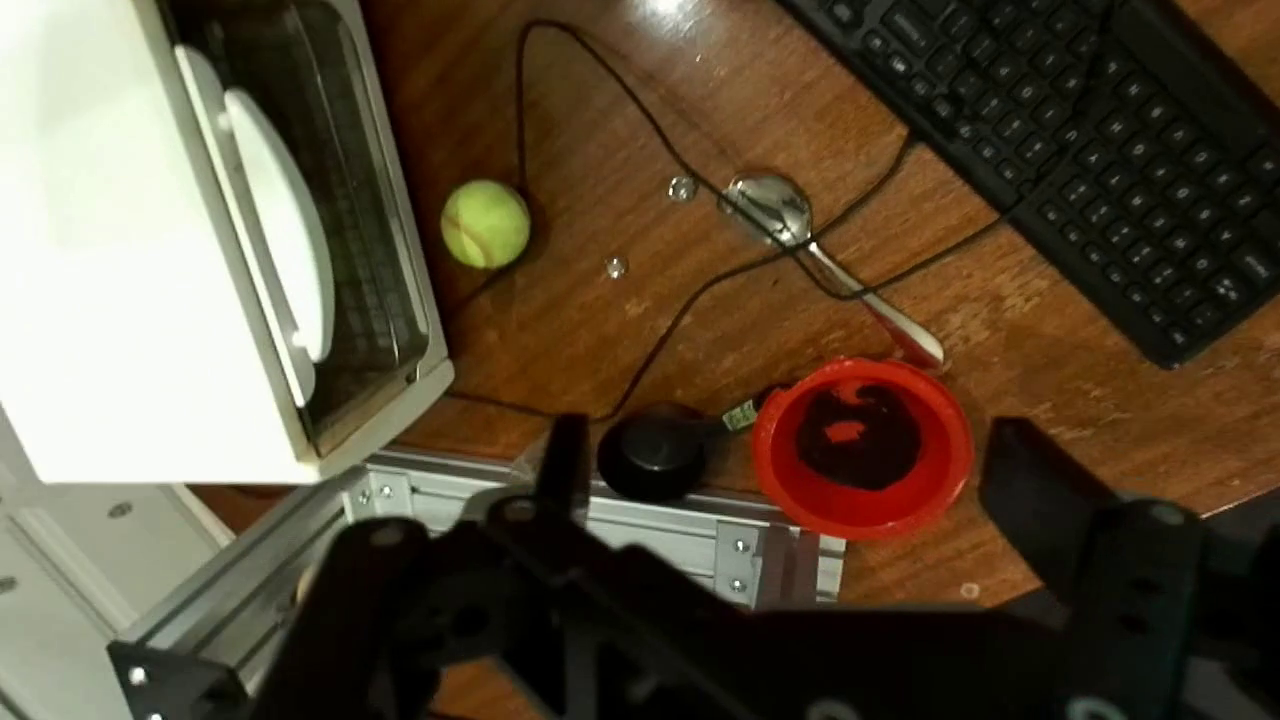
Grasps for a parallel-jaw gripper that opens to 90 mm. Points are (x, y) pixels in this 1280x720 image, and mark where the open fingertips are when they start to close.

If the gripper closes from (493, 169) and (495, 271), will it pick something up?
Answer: Yes

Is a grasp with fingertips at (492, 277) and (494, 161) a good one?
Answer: Yes

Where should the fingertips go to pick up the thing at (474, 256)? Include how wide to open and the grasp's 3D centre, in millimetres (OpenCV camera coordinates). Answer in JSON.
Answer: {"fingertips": [[462, 169], [520, 271]], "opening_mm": 82, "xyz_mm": [-112, -103, 534]}

